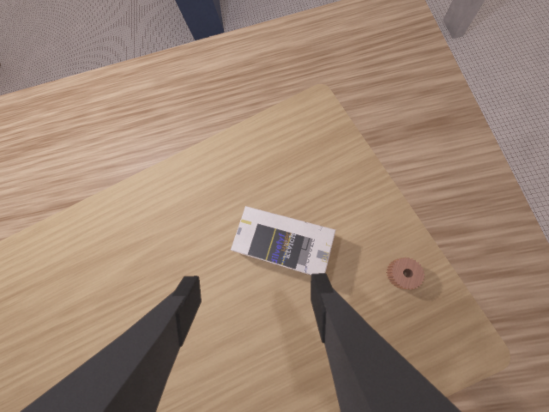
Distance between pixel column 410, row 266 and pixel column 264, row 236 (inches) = 5.5
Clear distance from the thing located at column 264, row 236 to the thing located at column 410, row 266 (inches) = 2.3
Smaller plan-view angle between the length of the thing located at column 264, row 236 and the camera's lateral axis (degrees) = 17
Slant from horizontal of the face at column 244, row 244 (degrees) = 0
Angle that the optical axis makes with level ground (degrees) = 71
